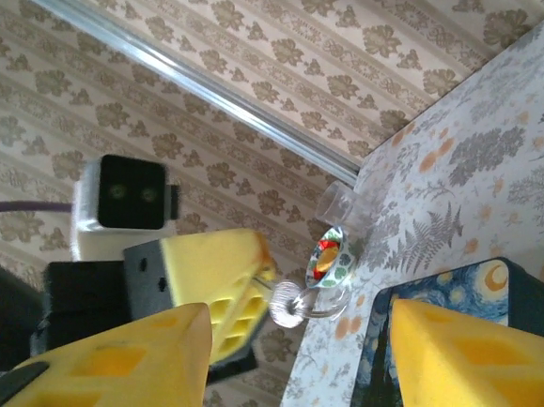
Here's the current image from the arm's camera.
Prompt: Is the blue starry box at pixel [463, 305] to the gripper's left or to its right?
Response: right

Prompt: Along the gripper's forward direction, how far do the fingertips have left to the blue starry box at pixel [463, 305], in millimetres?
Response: 142

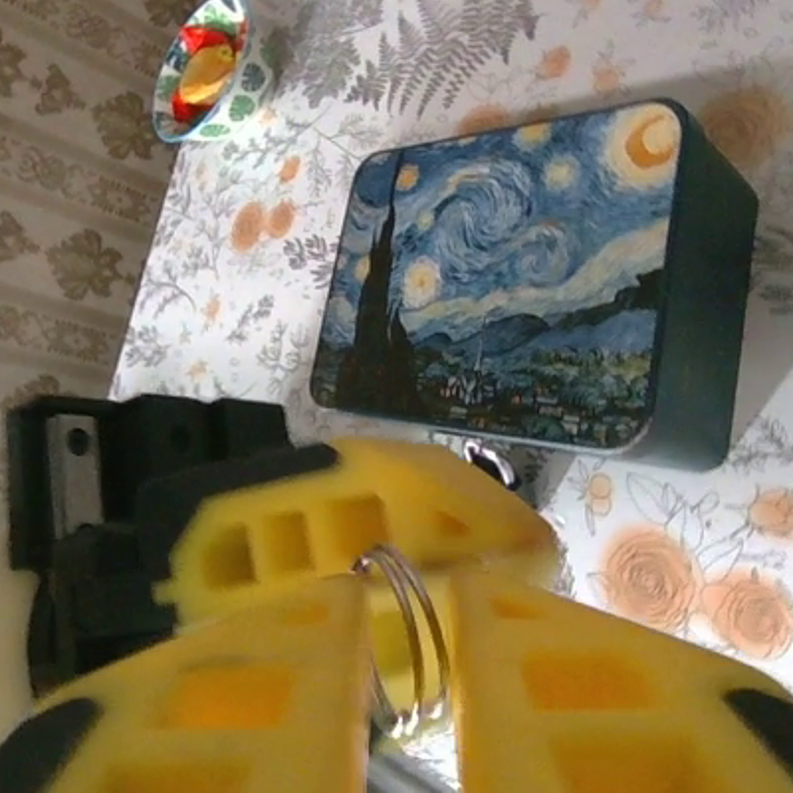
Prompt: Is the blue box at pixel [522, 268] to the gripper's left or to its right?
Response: right

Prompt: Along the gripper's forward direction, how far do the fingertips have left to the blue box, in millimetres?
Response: 210

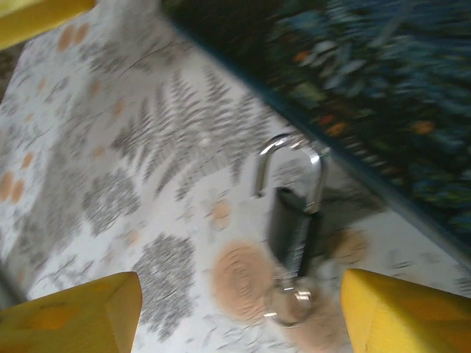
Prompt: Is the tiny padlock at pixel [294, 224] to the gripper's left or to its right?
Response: right

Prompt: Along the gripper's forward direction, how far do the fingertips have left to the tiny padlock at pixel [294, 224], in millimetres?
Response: 35

